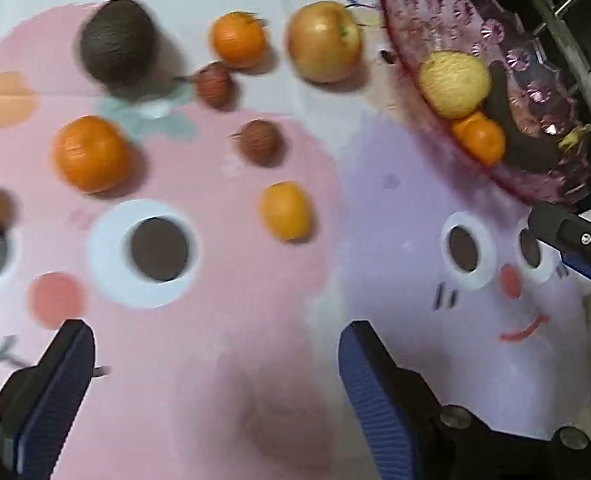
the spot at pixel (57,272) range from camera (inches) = 9.1
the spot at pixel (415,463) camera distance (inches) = 2.8
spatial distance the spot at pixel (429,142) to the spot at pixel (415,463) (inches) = 13.8
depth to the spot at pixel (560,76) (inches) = 16.4
